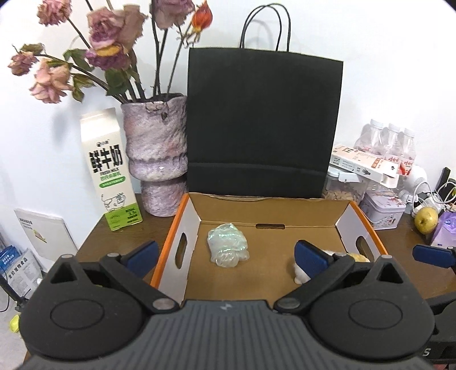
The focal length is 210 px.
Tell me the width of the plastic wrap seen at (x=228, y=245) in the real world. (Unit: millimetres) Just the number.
59
